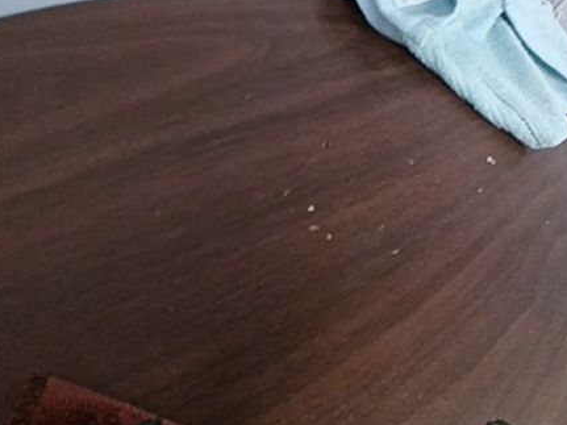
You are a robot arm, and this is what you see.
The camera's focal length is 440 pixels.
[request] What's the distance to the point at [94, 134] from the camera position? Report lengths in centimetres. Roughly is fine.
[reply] About 15cm.
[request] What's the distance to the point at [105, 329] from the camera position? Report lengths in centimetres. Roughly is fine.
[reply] About 12cm.
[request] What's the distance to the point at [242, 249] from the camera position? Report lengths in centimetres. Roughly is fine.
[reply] About 15cm.
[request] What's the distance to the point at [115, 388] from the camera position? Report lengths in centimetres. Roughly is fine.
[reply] About 12cm.
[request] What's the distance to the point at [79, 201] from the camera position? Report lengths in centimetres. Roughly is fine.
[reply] About 14cm.
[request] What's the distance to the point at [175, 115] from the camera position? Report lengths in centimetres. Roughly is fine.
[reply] About 17cm.
